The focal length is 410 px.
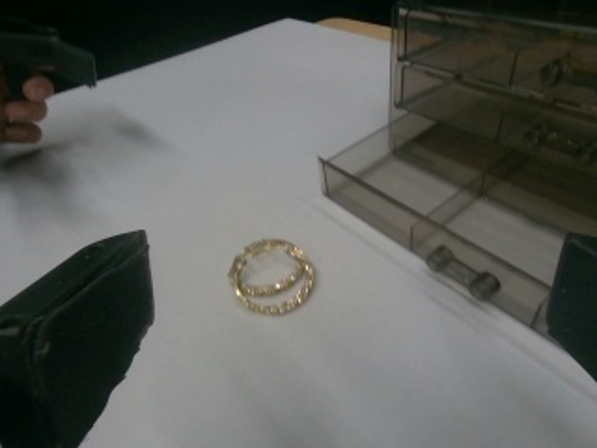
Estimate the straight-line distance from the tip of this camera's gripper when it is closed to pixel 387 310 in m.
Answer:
0.104

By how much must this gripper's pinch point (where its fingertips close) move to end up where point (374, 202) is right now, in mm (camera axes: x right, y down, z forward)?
(33, -19, 123)

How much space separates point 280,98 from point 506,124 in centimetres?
24.6

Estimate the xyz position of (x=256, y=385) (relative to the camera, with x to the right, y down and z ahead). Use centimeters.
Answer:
(-1.9, 7.2, 18.2)

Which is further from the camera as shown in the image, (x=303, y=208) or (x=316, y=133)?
(x=316, y=133)

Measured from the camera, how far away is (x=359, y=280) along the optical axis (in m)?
0.220

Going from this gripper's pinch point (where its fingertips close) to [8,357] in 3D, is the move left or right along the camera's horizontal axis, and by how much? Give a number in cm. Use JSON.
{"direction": "left", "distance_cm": 4.9}

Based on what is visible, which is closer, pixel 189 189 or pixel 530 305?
pixel 530 305

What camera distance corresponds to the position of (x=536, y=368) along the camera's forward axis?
17.1 centimetres

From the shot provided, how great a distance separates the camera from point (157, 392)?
0.185 metres

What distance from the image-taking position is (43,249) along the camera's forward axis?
10.77 inches

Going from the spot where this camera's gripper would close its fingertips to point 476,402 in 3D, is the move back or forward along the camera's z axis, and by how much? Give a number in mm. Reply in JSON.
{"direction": "forward", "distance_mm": 52}

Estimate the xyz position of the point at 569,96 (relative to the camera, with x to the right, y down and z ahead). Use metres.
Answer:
(0.130, -0.061, 0.190)

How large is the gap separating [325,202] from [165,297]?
118mm

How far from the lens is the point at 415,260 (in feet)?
0.743

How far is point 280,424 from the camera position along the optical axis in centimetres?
16.7

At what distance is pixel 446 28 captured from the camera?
227 millimetres

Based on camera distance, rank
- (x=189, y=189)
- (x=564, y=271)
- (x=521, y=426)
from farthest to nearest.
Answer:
1. (x=189, y=189)
2. (x=521, y=426)
3. (x=564, y=271)

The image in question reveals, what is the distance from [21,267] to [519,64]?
0.316 meters

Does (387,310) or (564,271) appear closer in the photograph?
(564,271)

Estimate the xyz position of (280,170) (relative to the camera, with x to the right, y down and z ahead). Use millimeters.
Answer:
(-13, -41, 312)

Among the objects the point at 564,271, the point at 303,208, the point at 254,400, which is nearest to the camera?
the point at 564,271

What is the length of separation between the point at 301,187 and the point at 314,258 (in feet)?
0.237

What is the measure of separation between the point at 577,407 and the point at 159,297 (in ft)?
0.669

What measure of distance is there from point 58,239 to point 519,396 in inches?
11.27

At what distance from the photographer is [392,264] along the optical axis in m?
0.226

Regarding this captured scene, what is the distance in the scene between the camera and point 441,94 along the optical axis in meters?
0.250
